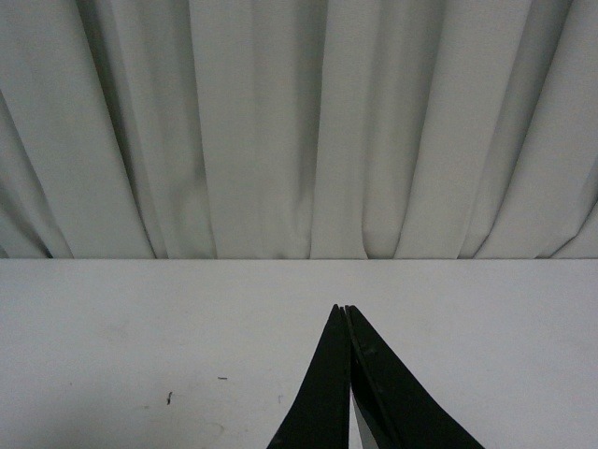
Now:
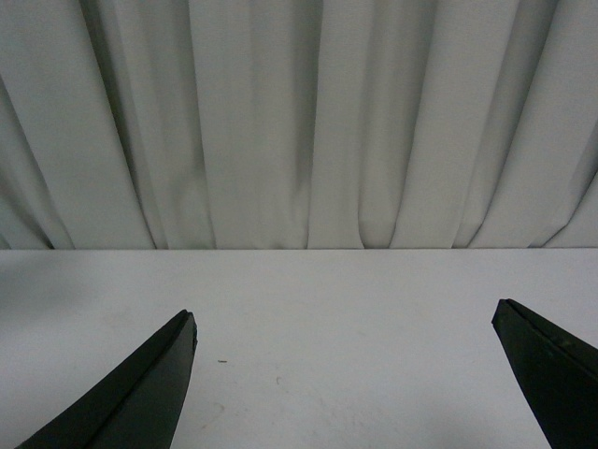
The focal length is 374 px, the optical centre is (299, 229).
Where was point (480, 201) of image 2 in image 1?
[487, 211]
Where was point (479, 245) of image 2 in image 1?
[486, 256]
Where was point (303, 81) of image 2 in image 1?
[306, 90]
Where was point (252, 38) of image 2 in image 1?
[254, 46]
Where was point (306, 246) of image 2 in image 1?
[308, 256]
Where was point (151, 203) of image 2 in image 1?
[151, 212]
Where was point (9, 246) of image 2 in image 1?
[7, 255]
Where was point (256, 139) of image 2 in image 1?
[258, 149]
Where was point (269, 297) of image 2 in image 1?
[271, 310]
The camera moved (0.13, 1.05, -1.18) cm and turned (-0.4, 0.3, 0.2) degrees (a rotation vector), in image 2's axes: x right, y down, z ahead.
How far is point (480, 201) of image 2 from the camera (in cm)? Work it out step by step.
In image 1: (487, 211)
Lens distortion: small
With the camera's turn undone = (487, 211) rotated by (0.4, -0.3, -0.2) degrees = (485, 208)
Parallax in y = 208 - 201 = 7 px, too small to triangulate
Estimated depth ~ 53.5 cm
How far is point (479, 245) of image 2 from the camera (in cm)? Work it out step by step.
In image 1: (486, 256)
Lens distortion: small
With the camera's turn undone = (486, 256) rotated by (0.4, -0.3, -0.2) degrees = (484, 253)
Parallax in y = 253 - 245 = 8 px, too small to triangulate
Estimated depth ~ 59.0 cm
